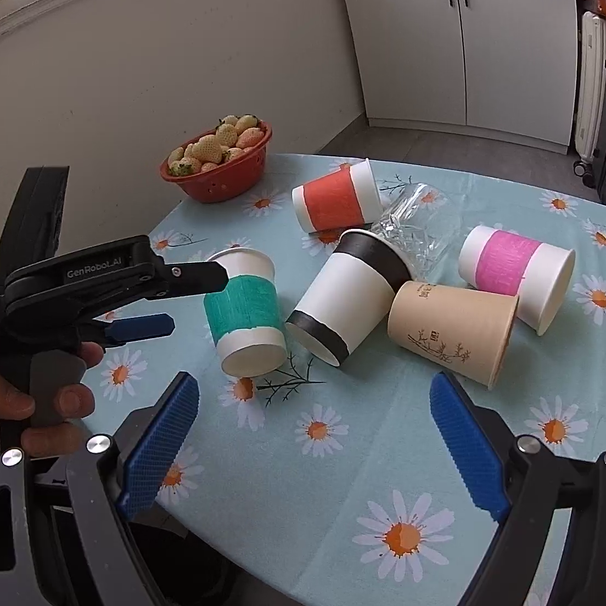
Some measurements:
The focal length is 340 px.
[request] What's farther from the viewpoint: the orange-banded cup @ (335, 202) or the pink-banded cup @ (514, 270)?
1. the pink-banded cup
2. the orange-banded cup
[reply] 2
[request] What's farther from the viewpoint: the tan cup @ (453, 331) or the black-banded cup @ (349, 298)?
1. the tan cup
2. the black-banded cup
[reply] 2
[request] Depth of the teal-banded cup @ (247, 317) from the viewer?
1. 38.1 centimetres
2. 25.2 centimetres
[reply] 2
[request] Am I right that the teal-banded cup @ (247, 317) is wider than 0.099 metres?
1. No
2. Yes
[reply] 1
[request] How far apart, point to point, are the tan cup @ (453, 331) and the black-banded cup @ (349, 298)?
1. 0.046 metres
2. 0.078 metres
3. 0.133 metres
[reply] 2
